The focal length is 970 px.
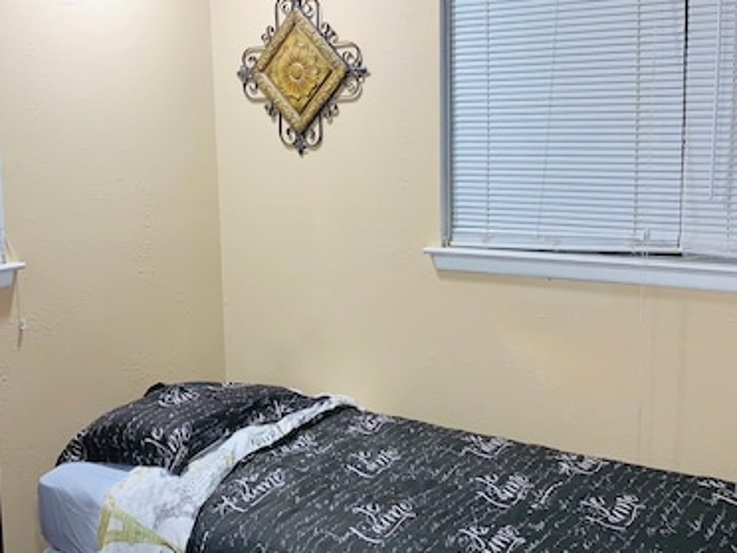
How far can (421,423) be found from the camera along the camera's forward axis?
10.3 feet

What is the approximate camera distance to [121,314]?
339cm

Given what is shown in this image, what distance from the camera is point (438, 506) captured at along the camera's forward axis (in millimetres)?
2475

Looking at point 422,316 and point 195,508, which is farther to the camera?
point 422,316

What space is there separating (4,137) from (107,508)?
1194 mm

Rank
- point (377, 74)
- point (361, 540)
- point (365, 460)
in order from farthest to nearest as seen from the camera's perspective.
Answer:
1. point (377, 74)
2. point (365, 460)
3. point (361, 540)

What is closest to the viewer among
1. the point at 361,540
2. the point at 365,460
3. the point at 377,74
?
the point at 361,540

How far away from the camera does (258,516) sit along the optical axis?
243 centimetres

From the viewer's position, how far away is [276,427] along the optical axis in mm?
2943

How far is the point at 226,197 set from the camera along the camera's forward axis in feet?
12.2

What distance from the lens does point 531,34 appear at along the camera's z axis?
3.01m

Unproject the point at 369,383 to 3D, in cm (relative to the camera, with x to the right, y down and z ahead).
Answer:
(0, 38, 349)

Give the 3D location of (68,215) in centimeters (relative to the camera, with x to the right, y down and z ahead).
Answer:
(-99, -20, 317)

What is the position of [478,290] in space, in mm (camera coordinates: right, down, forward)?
(360, 46, 3201)

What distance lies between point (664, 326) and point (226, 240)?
170cm

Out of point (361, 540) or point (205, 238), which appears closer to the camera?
point (361, 540)

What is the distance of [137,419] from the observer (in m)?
2.85

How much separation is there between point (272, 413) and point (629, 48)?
1.54 m

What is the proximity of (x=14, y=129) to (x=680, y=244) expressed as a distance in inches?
80.6

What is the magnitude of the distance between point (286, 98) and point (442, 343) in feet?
3.44

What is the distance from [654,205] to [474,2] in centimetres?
86

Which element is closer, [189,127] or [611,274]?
[611,274]

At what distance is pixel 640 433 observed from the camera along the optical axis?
2951mm
